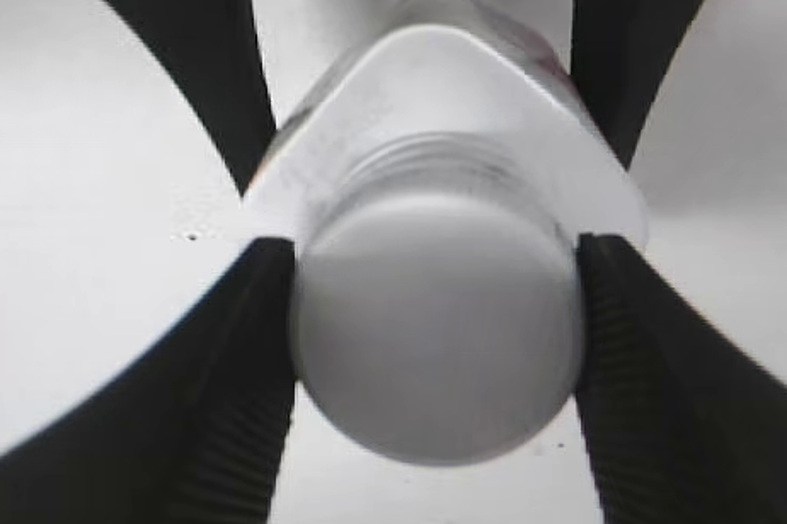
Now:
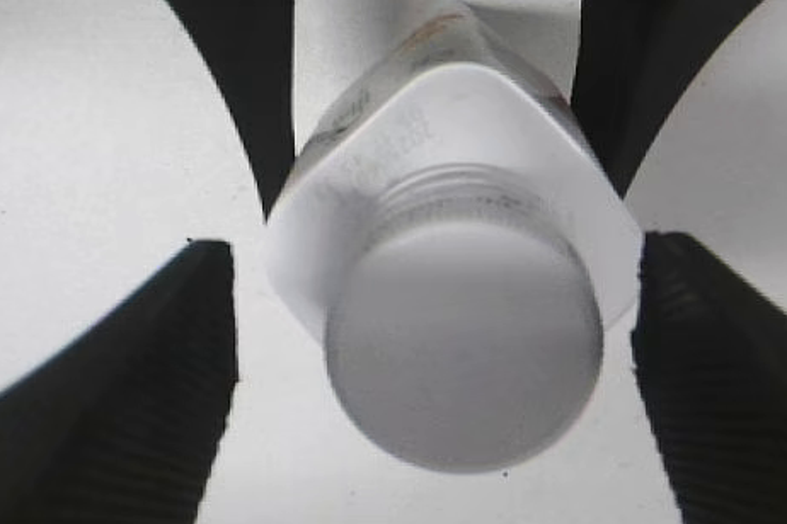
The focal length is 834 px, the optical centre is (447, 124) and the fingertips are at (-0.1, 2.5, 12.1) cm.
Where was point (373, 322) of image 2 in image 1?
[334, 312]
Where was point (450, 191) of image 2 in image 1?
[409, 164]
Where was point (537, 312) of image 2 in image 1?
[509, 288]
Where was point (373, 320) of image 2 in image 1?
[334, 310]
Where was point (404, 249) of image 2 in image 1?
[359, 231]
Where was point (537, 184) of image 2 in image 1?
[511, 148]
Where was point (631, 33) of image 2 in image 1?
out of view
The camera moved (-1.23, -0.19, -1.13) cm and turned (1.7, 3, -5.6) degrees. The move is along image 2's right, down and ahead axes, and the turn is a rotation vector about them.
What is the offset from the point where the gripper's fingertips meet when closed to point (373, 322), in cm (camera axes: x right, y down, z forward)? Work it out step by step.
Match in image 1: (334, 312)
Lens distortion: small
With the camera's turn undone = (334, 312) rotated by (-1.7, -3, 5.6) degrees = (269, 326)
Shift in x = 269 - 373 = -104 px
Pixels from centre = 269 - 447 = -178 px
Depth = (focal length · move right - pixels from centre · move ahead) / shift = (834 · (-1.23) - (-178) · (-1.13)) / (-104) = (-1025.82 - 201.14) / (-104) = -1226.96 / (-104) = 11.8 cm
Right of the camera = (x - centre x) · depth / focal length = (373 - 447) · 11.8 / 834 = -1.0 cm
Down from the camera = (y - centre y) · depth / focal length = (322 - 124) · 11.8 / 834 = 2.8 cm
From the fingertips = (right, down, depth) - fingertips = (-1.0, 2.8, 11.8) - (-0.1, 2.5, 12.1) = (-0.9, 0.3, -0.3) cm
Would the fingertips close on that exact spot? yes
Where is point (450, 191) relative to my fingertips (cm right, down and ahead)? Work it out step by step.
Match in image 1: (409, 164)
Lens distortion: small
With the camera's turn undone = (409, 164) rotated by (-1.7, -3, 5.6) degrees = (360, 183)
Shift in x = 360 - 450 = -90 px
Pixels from centre = 360 - 447 = -87 px
Depth = (focal length · move right - pixels from centre · move ahead) / shift = (834 · (-1.23) - (-87) · (-1.13)) / (-90) = (-1025.82 - 98.31) / (-90) = -1124.13 / (-90) = 12.5 cm
Right of the camera = (x - centre x) · depth / focal length = (450 - 447) · 12.5 / 834 = 0.0 cm
Down from the camera = (y - centre y) · depth / focal length = (191 - 124) · 12.5 / 834 = 1.0 cm
From the fingertips = (right, down, depth) - fingertips = (0.0, 1.0, 12.5) - (-0.1, 2.5, 12.1) = (0.1, -1.5, 0.4) cm
Would the fingertips close on that exact spot? maybe
